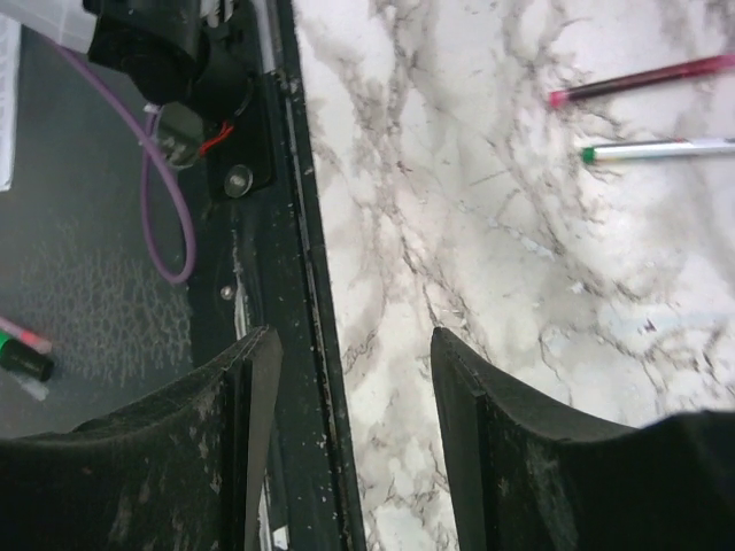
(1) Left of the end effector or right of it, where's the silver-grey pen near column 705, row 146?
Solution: Right, that's it.
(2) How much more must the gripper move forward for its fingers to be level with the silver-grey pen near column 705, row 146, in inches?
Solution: 6.0 inches.
